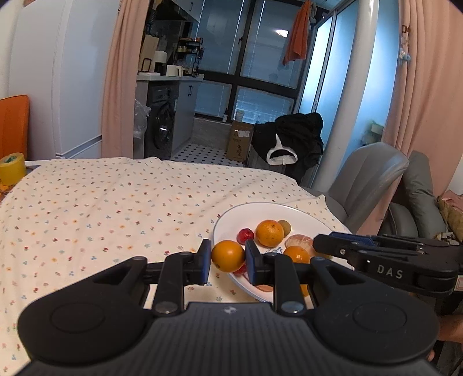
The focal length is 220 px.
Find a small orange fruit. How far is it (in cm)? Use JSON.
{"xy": [269, 232], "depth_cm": 30.6}
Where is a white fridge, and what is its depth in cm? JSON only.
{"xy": [77, 50], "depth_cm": 61.0}
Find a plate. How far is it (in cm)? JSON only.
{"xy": [243, 216], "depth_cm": 34.0}
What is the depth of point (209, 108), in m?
2.726
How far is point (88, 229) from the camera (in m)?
0.270
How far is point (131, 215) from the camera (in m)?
0.327
